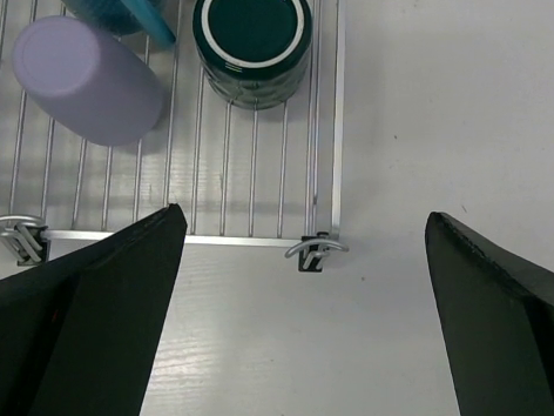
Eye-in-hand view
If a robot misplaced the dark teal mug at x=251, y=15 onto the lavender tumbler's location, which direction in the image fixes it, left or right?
right
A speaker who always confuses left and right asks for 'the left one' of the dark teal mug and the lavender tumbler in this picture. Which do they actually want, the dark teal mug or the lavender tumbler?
the dark teal mug
